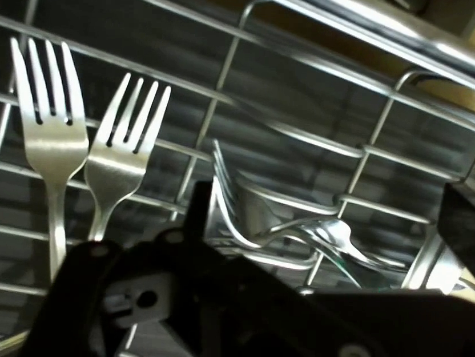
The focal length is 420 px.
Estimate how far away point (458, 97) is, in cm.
29.1
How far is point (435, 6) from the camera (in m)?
0.26
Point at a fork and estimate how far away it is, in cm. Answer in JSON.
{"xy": [53, 127], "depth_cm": 19.0}
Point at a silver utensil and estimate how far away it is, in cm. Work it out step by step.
Pixel: (117, 161)
Endpoints: (90, 149), (146, 168)
Size in the image = √((146 − 90)² + (168 − 149)²) = 59 px
Physical size ≈ 2.7 cm
Depth = focal length × physical size / size in the image = 420 × 2.7 / 59 = 19.2 cm
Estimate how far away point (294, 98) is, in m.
0.23
